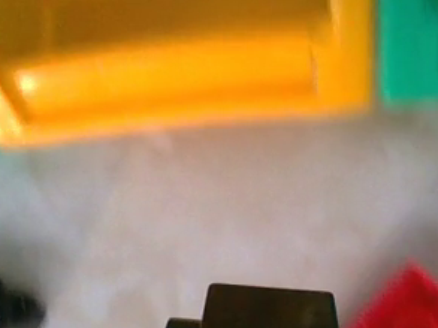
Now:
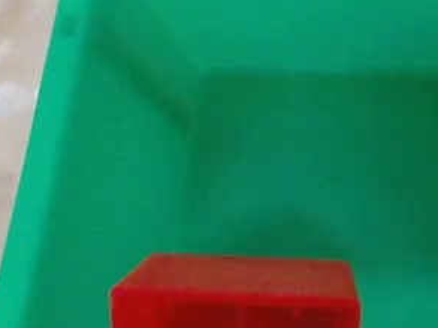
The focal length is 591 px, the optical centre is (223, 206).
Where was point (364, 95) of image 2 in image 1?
out of view
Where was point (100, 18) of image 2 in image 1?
out of view
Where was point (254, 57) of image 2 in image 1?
out of view
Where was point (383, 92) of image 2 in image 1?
out of view
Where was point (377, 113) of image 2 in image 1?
out of view
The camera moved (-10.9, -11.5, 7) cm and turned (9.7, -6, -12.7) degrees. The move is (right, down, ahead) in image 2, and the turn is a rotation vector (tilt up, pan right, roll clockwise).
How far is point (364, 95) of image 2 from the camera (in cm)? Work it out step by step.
Same point in image 1: out of view, so can't triangulate
Depth ≈ 20.1 cm
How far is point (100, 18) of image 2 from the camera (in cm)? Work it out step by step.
Same point in image 1: out of view, so can't triangulate
Depth ≈ 15.3 cm
